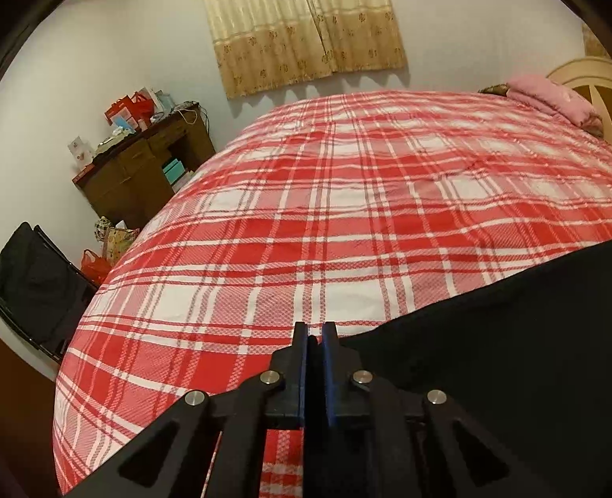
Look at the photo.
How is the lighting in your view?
Soft, fairly even indoor light
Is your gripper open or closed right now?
It is nearly closed, with only a narrow gap between the fingertips.
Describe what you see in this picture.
A bedroom with a large bed under a red-and-white plaid cover, a black cloth lying over it near my gripper, and a cluttered dark wooden cabinet against a pale wall below a curtained window.
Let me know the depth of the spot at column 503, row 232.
191 millimeters.
